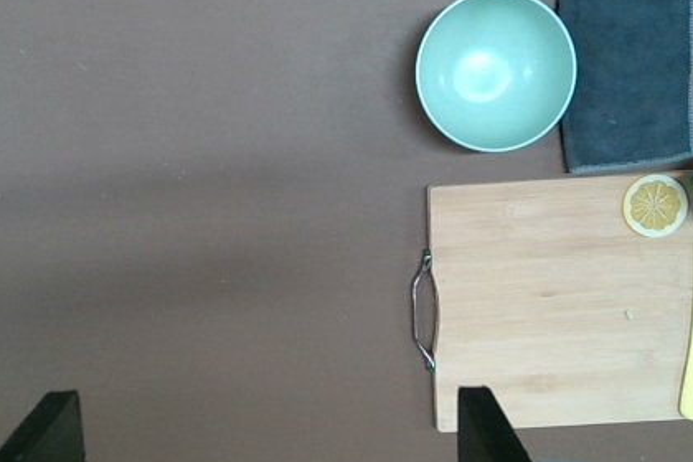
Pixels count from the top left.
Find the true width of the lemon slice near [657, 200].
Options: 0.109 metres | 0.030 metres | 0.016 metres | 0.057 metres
0.057 metres

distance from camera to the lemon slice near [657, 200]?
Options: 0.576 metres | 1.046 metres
0.576 metres

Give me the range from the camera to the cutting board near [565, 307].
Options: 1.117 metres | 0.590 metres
0.590 metres

